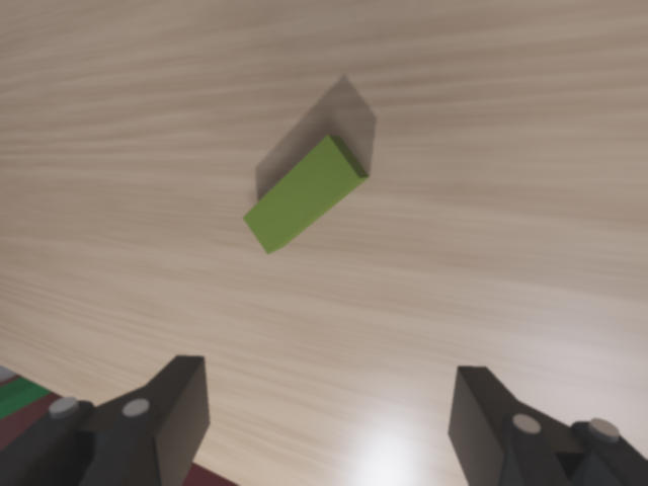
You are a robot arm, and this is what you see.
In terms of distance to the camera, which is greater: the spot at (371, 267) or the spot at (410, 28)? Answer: The spot at (371, 267).
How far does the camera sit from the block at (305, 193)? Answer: Approximately 184 millimeters.
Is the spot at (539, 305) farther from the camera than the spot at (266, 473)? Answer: No.
